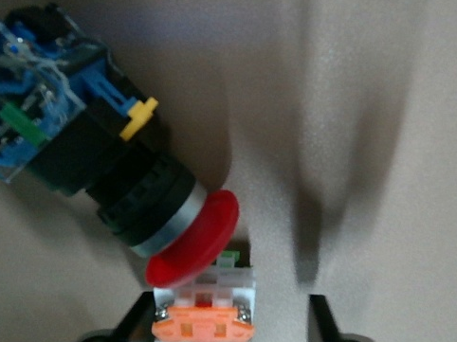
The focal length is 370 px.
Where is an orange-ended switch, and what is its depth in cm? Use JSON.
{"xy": [194, 325], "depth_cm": 12.9}
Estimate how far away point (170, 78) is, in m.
0.108
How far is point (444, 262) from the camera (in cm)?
15.4
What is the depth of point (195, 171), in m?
0.126
